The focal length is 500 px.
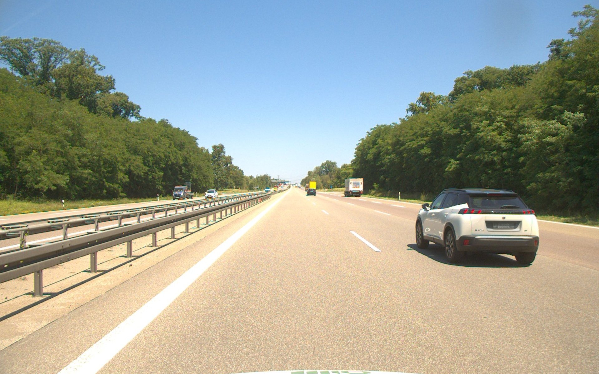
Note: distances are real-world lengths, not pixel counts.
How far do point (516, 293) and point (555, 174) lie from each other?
26.9 metres

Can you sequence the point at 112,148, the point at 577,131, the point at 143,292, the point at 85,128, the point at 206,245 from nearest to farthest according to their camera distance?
the point at 143,292
the point at 206,245
the point at 577,131
the point at 85,128
the point at 112,148

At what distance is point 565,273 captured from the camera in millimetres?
9263

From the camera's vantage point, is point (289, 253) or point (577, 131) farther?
point (577, 131)

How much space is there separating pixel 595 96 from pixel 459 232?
27.9m

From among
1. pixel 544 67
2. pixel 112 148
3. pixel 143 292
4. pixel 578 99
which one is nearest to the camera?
pixel 143 292

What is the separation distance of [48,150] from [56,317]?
62.9 meters

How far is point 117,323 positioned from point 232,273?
3.43 meters

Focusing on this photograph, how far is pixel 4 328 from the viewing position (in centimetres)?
555

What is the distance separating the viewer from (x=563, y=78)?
134 ft

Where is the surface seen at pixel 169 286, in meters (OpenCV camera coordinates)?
(-2.10, 1.52, 7.84)

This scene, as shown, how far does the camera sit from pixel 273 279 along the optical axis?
27.9 feet

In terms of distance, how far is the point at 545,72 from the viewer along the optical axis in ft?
159

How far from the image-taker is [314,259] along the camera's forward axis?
10935 millimetres

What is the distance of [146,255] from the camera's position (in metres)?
11.6

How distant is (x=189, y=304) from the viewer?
6687 millimetres

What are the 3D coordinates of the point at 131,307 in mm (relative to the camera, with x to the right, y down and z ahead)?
(-2224, 1519, 6495)

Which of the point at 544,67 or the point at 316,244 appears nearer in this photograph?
the point at 316,244

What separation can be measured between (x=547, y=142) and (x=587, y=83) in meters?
5.11

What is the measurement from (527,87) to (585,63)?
11.3m

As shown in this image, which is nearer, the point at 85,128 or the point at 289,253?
the point at 289,253

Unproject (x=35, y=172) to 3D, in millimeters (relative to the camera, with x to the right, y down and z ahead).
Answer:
(-30904, -1213, 57849)

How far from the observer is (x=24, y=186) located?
65660 millimetres
